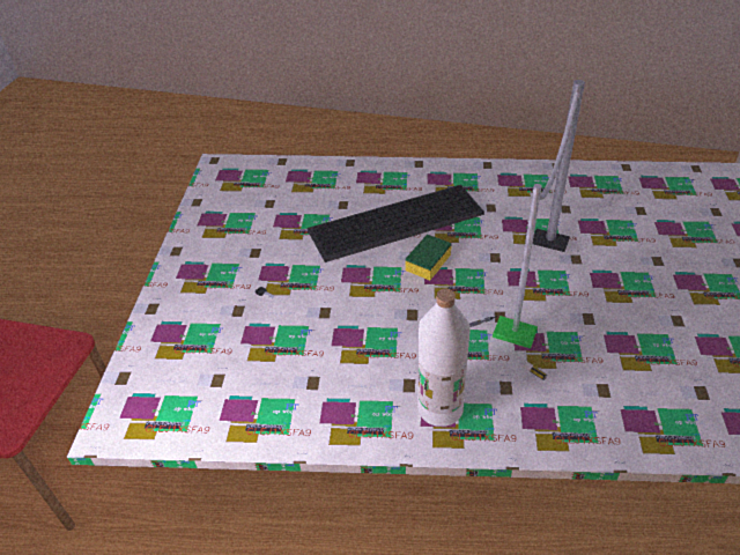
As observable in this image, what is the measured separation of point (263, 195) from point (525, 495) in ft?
4.14

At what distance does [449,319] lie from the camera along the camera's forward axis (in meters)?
1.13

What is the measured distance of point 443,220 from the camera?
5.648 ft

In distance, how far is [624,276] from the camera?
1570mm

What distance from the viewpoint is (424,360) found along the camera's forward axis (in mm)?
1191

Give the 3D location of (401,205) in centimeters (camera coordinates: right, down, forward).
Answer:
(8.3, -18.7, 177.0)

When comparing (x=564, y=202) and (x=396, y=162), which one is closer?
(x=564, y=202)

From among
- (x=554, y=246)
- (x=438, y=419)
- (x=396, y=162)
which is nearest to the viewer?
(x=438, y=419)

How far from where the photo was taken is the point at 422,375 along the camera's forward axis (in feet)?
4.03

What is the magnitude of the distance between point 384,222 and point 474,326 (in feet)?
1.29

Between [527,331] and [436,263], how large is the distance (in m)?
0.27

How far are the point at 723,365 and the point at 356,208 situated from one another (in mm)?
942

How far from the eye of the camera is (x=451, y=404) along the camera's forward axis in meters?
1.26

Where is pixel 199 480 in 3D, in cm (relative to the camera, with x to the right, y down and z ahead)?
(-56.1, 66.9, 230.3)

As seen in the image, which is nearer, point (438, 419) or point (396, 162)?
point (438, 419)

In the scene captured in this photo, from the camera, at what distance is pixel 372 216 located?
1.74 metres

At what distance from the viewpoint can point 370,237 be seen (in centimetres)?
168.3
